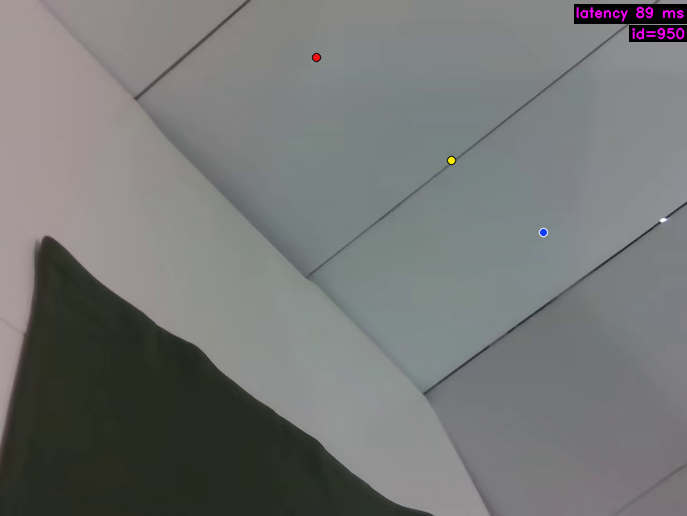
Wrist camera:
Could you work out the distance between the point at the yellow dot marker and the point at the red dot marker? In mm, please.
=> 276mm
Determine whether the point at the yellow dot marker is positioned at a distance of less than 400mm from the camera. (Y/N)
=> N
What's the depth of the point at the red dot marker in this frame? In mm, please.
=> 896mm
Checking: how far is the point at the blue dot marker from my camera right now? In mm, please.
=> 1159mm
